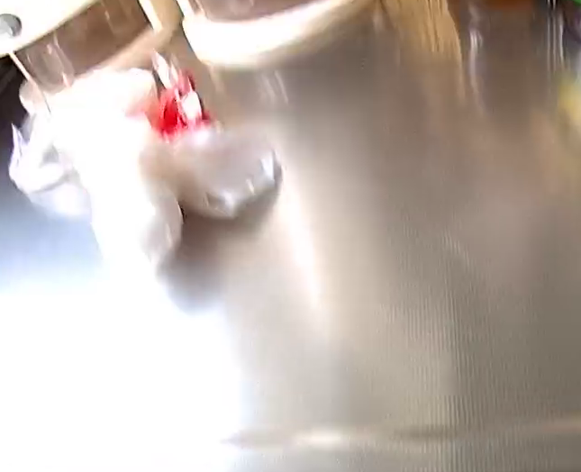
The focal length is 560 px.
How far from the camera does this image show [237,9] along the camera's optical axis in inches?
15.17

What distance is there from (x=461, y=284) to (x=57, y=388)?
18.2cm

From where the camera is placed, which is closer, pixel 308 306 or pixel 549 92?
pixel 308 306

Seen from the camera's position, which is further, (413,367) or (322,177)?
(322,177)

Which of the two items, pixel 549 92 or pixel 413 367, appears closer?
pixel 413 367

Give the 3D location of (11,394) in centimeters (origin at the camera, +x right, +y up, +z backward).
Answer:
(-14.0, -6.9, -24.1)

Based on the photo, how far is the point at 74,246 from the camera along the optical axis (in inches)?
11.67

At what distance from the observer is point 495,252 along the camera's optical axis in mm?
208

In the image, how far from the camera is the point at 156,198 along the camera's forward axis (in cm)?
23.1

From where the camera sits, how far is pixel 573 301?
0.603 ft

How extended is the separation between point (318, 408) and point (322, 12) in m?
0.284

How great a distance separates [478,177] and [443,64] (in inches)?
4.02

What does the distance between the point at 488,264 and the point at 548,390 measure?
5.8 cm

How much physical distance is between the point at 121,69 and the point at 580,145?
0.338 metres

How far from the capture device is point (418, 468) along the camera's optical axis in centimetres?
16.2

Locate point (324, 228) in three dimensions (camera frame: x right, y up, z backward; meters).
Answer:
(0.015, 0.003, -0.244)

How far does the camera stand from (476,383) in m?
0.175

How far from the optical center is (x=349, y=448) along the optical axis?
0.570ft

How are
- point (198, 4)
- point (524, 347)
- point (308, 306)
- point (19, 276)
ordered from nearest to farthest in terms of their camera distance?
point (524, 347) < point (308, 306) < point (19, 276) < point (198, 4)

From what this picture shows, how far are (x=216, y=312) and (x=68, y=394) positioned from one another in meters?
0.078

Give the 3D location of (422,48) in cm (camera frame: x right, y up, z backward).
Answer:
(7.7, 12.0, -32.5)

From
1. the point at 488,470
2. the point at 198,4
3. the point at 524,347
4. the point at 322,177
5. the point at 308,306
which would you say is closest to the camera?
the point at 488,470

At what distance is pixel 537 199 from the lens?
0.221 metres
